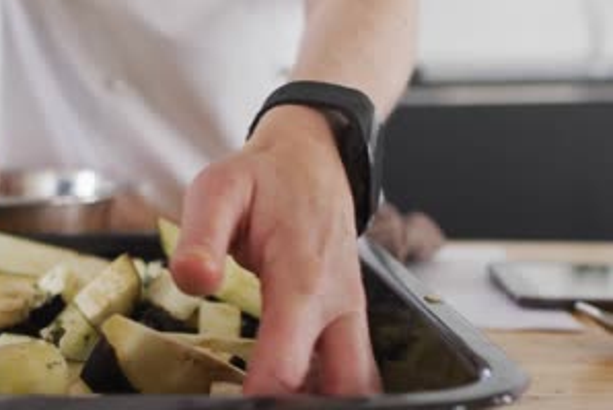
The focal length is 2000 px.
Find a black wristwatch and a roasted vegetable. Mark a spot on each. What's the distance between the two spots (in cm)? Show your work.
Black wristwatch: pixel (348, 137), depth ≈ 91.6 cm
Roasted vegetable: pixel (155, 361), depth ≈ 93.2 cm
Offset across the image ≈ 13.7 cm
Depth offset = 93.2 − 91.6 = 1.6 cm
Total distance = √(offset across the image² + depth offset²) = √(13.7² + 1.6²) = 13.8 cm
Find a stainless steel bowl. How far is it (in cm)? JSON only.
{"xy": [52, 202], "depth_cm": 143.4}
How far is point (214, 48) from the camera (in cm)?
170.8
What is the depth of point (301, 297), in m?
0.841
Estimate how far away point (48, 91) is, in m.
1.759
